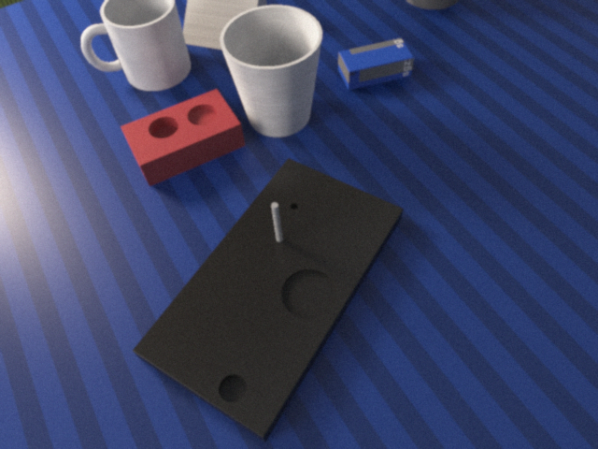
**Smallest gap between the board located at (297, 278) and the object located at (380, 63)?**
around 0.123 m

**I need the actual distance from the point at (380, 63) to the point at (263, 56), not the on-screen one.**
around 0.123 m

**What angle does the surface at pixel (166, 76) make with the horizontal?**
around 89 deg

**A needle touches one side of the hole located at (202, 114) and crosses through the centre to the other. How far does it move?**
around 0.029 m

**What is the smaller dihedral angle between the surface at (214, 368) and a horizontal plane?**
around 0 deg

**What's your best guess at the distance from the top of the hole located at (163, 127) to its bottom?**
around 0.013 m

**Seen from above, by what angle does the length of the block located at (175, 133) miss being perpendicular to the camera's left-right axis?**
around 65 deg

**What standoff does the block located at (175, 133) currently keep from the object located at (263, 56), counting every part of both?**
around 0.013 m

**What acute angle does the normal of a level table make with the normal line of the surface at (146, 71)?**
around 89 deg

